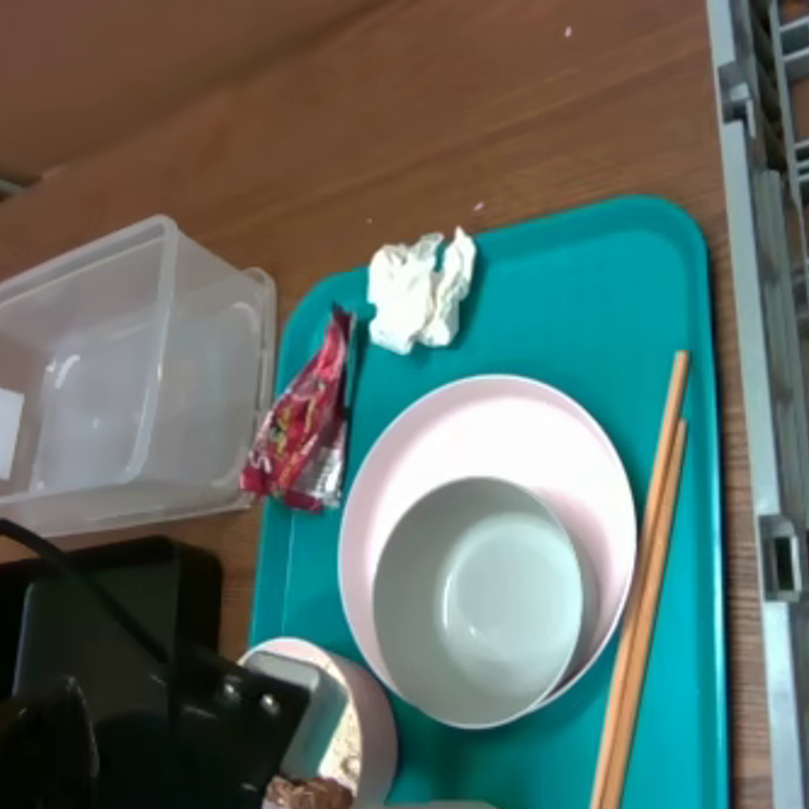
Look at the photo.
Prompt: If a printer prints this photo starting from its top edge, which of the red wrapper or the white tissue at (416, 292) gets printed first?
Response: the white tissue

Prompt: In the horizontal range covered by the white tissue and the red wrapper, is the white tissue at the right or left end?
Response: right

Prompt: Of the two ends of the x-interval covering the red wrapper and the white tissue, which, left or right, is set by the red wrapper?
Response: left

